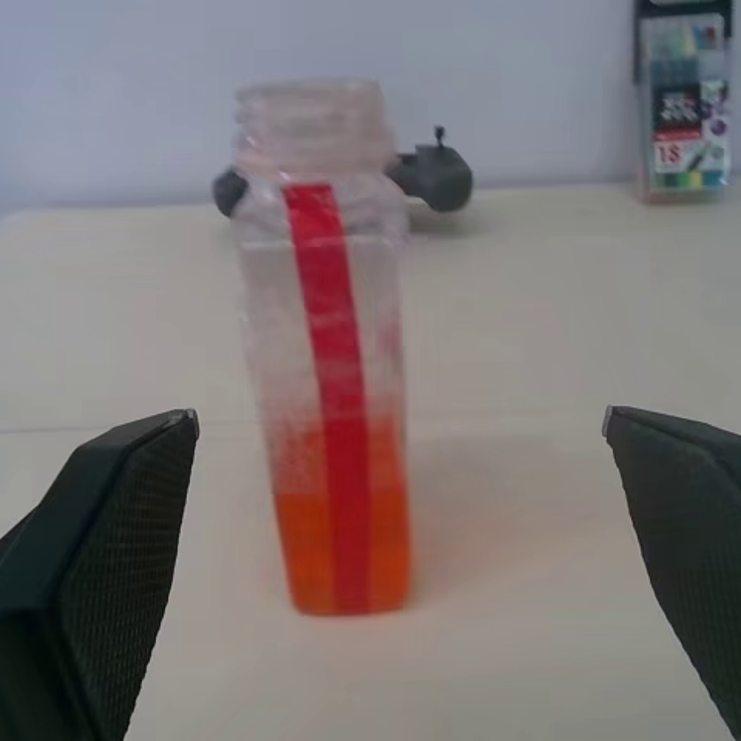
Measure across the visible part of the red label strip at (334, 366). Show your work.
Actual span ≈ 13.5 cm
Edge pixels: (311, 185), (366, 611)
Span in the image = sqrt((366 - 311)^2 + (611 - 185)^2) = 430 px
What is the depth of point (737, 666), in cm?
6.9
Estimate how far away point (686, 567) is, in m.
0.079
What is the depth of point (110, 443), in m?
0.080
